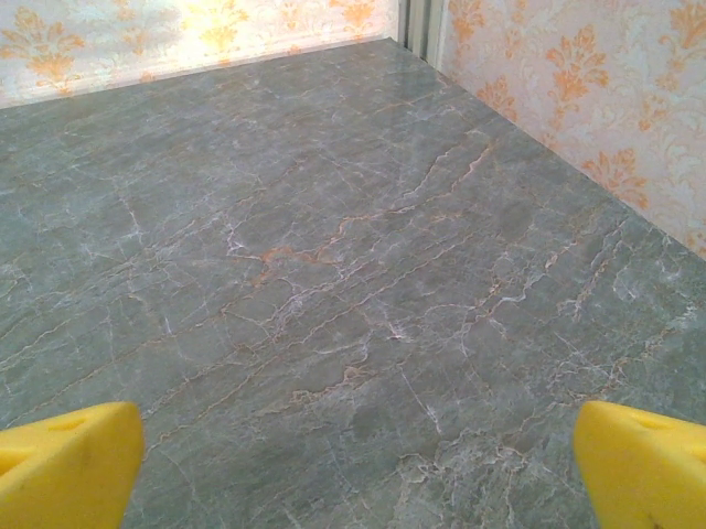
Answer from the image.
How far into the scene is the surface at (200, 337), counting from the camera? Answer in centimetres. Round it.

It's roughly 19 cm from the lens.

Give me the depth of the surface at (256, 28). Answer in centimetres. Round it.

About 41 cm from the camera.

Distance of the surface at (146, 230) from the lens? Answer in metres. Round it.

Looks like 0.25 m.

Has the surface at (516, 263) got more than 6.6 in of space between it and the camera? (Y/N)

Y

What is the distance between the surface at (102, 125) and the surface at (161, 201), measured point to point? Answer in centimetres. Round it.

The distance is about 12 cm.

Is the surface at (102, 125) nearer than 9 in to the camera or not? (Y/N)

N

